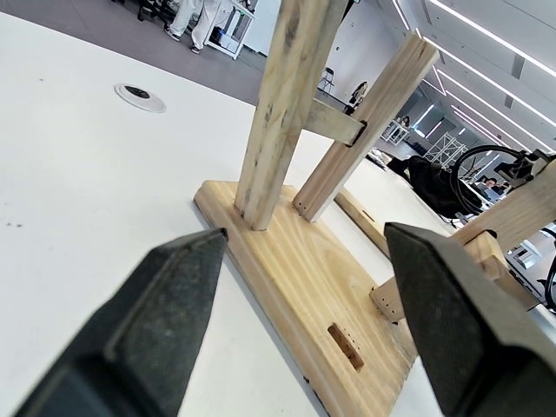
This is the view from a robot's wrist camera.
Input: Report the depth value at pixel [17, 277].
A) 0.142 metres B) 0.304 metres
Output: A)
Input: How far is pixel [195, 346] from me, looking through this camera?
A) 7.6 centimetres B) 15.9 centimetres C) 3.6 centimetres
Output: A)
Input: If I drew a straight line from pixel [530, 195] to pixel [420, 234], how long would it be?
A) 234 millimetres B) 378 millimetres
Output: A)
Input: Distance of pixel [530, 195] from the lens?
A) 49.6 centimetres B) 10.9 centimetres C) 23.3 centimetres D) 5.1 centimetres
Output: C)
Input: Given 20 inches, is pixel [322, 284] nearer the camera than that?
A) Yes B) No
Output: A)
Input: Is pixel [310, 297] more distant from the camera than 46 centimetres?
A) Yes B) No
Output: B)
